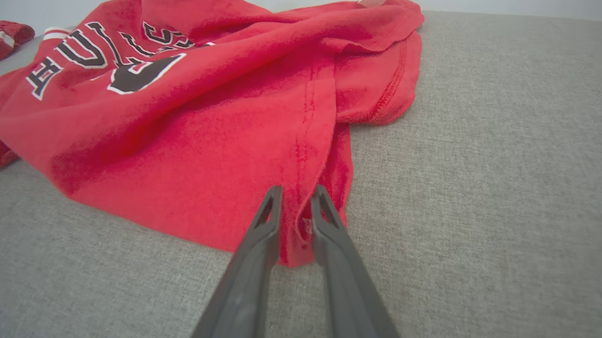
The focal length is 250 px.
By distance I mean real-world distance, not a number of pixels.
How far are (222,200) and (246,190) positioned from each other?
1.3 centimetres

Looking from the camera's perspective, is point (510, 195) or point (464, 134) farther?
point (464, 134)

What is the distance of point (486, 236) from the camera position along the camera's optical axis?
99 mm

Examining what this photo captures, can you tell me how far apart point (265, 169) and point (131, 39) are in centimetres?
20.9

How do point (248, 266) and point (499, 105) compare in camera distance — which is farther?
point (499, 105)

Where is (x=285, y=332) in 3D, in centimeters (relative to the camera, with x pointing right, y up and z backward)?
(-0.6, -6.3, -9.0)

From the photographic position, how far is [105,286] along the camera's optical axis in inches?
4.32

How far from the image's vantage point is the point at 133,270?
112mm

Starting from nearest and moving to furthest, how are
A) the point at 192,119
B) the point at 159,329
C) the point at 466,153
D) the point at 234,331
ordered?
the point at 234,331 → the point at 159,329 → the point at 466,153 → the point at 192,119

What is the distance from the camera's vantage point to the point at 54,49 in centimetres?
19.3

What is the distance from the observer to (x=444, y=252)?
9.8 cm

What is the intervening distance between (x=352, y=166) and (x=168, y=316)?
0.354ft

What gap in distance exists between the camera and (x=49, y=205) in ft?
0.47

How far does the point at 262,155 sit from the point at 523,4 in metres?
0.42

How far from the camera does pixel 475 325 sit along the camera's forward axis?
0.268 ft

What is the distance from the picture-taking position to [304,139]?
0.13 metres

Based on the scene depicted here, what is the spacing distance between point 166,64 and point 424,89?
16.7cm

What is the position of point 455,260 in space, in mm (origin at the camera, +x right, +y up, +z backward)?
(63, -37, -96)

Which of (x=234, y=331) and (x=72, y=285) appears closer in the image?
(x=234, y=331)

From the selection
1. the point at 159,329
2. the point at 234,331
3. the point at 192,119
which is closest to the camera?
the point at 234,331

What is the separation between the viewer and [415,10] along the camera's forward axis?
0.23 meters

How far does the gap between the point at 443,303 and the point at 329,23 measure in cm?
18.0

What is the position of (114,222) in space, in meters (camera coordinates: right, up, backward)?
(-0.099, -0.028, -0.129)
